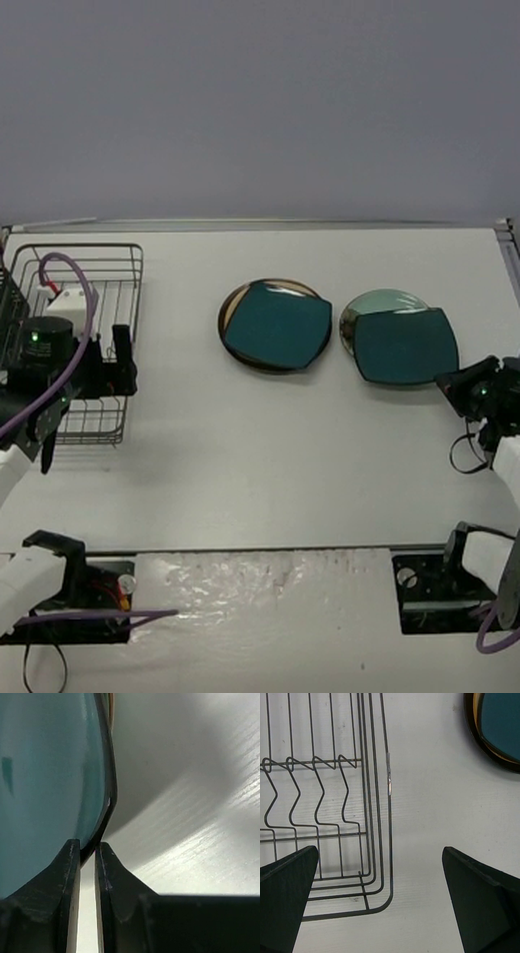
Q: I'm trying to tell which is farther from the camera, pixel (x=138, y=703) or pixel (x=252, y=790).
A: Pixel (x=138, y=703)
Q: Which lies at a shorter distance from the camera: pixel (x=41, y=804) or pixel (x=227, y=778)?
A: Pixel (x=227, y=778)
Q: Work out how far pixel (x=241, y=857) is from the camera's viewpoint. Measure in cm.
A: 17.8cm
Q: Which object lies further away from the lens, pixel (x=114, y=742) or pixel (x=184, y=707)?
A: Pixel (x=114, y=742)
Q: Find the distance between pixel (x=252, y=790) and pixel (x=114, y=742). Measure in cm.
A: 9.4cm
Q: What's the as-the-crow-flies distance from pixel (x=227, y=778) to pixel (x=41, y=804) (cm)?
A: 11.4cm
